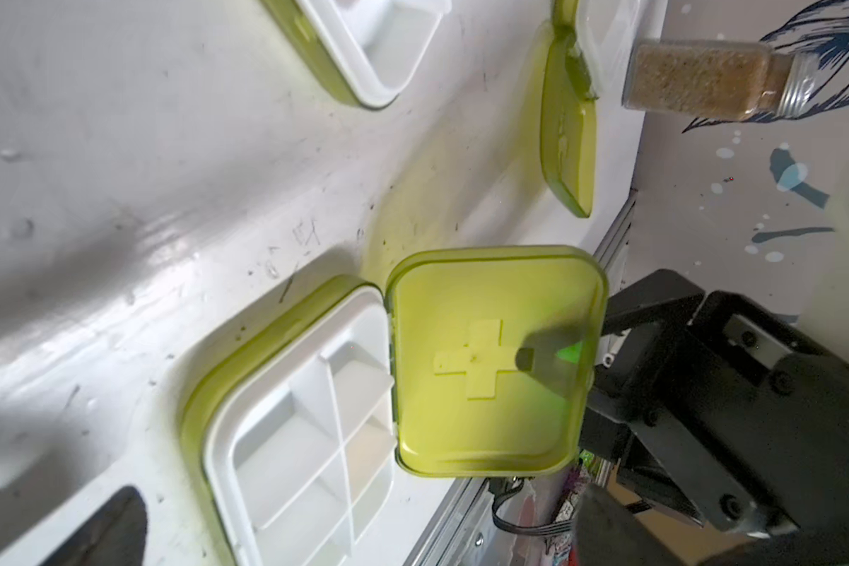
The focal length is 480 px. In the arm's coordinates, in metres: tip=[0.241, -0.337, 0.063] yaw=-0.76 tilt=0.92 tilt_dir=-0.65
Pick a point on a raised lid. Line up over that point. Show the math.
Raised lid: at (495, 360)
Where the gripper would land: (210, 402)
Error right in the image ≈ 0.082 m
Error up in the image ≈ -0.015 m (as if seen from straight overhead; perspective puts the point's pixel above the landing spot)
Image right, in the arm's axes = (cos(yaw), sin(yaw)) = (cos(-0.76), sin(-0.76)) = (0.725, -0.689)
Image up, in the arm's axes = (-sin(yaw), cos(yaw)) = (0.689, 0.725)
Move = error right × image right + error up × image up = 0.082 × (0.725, -0.689) + (-0.015) × (0.689, 0.725) = (0.049, -0.067) m
Goal = tip + move = (0.241, -0.337) + (0.049, -0.067) = (0.290, -0.404) m
Distance to move = √(0.049² + (-0.067)²) = 0.083 m
Lined up already (within 0.02 m)? 0.083 ≥ 0.02, so no
